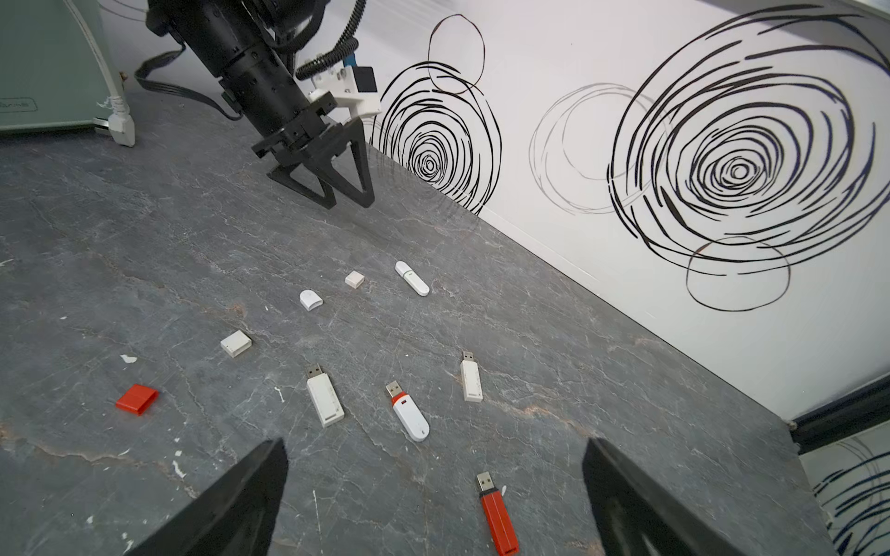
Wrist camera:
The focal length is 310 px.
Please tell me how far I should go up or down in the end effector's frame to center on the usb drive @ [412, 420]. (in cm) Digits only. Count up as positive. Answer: -14.3
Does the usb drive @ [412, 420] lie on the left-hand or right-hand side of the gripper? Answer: left
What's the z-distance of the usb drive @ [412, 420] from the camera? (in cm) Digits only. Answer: 27.7
